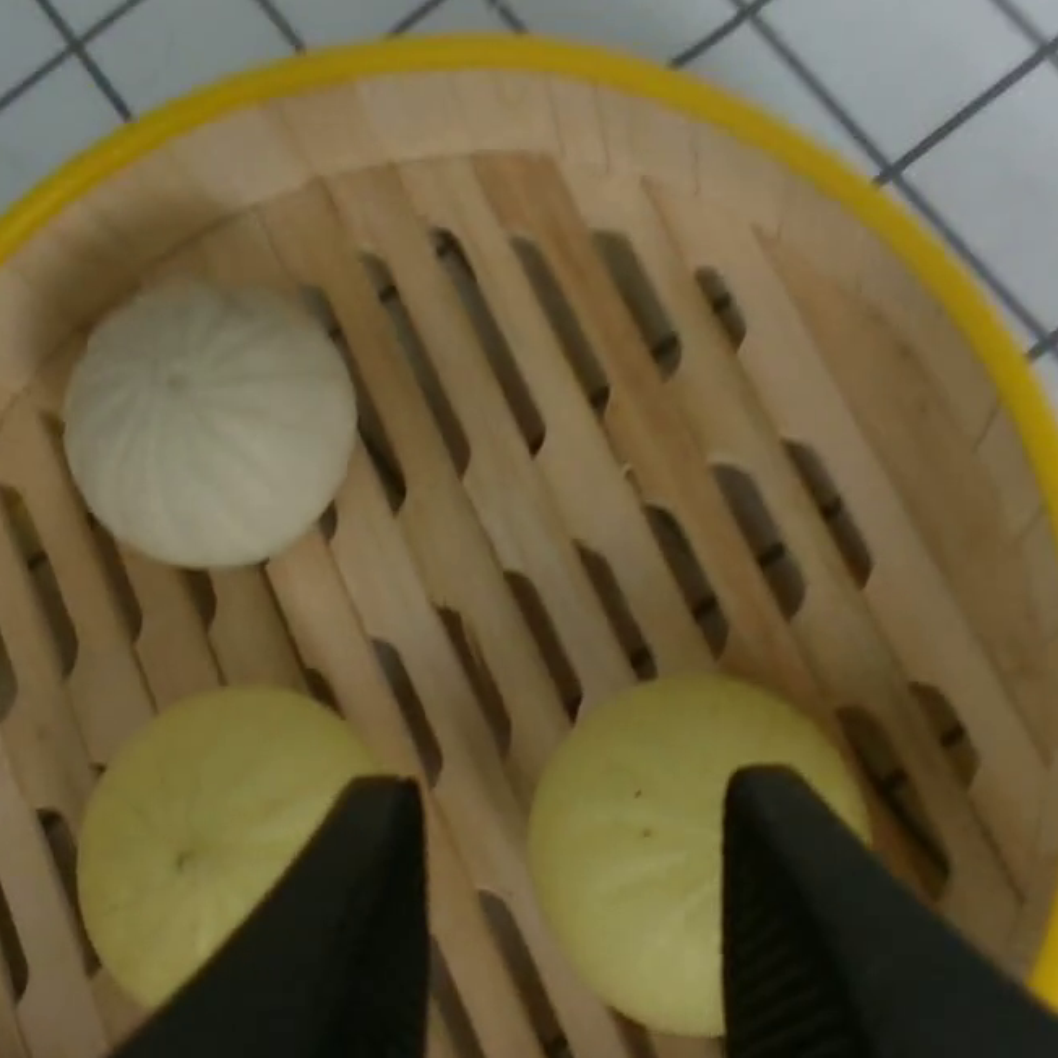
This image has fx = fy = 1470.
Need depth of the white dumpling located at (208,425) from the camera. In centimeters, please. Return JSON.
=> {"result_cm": 25.0}
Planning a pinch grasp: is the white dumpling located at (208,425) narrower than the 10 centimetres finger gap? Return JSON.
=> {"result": true}
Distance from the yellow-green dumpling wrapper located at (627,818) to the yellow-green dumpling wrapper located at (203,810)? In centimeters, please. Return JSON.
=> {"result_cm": 6.7}
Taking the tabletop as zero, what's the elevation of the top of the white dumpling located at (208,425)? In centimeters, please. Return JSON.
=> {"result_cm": 7.7}
